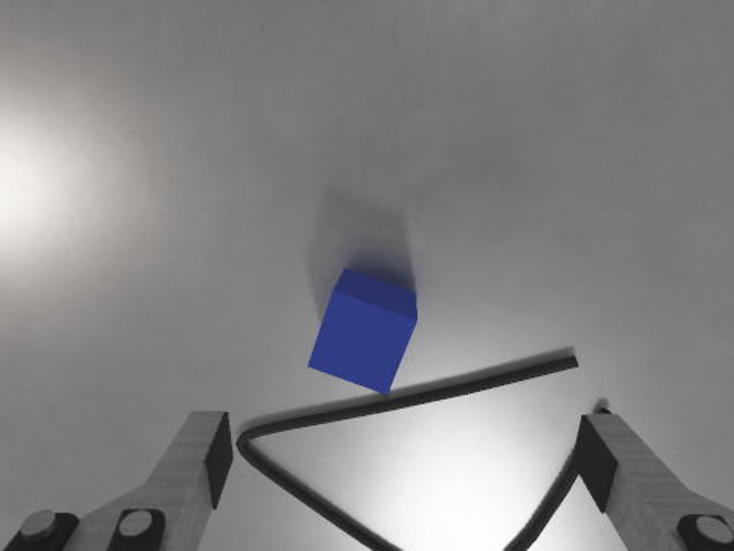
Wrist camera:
the cube at (364, 331) range from camera:
185mm.
the spot at pixel (557, 199) depth value:
199mm.
the cube at (364, 331) to the spot at pixel (409, 534) straight line:
136mm.
the spot at pixel (409, 534) camera depth:
252mm.
distance between the spot at pixel (557, 455) and the spot at pixel (58, 97):
284mm.
camera depth of the spot at pixel (511, 508):
241mm.
far object the spot at pixel (574, 435) vs the spot at pixel (529, 155):
The spot at pixel (574, 435).
